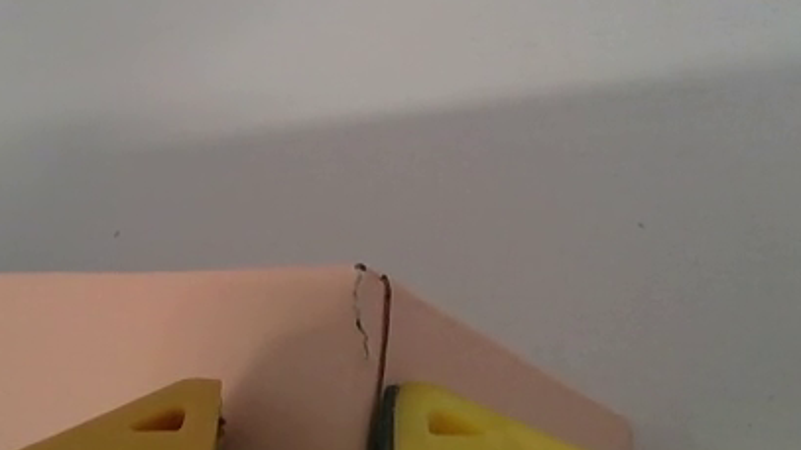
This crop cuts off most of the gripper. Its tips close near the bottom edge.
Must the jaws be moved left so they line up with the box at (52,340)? Yes
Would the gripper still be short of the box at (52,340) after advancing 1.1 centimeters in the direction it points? Yes
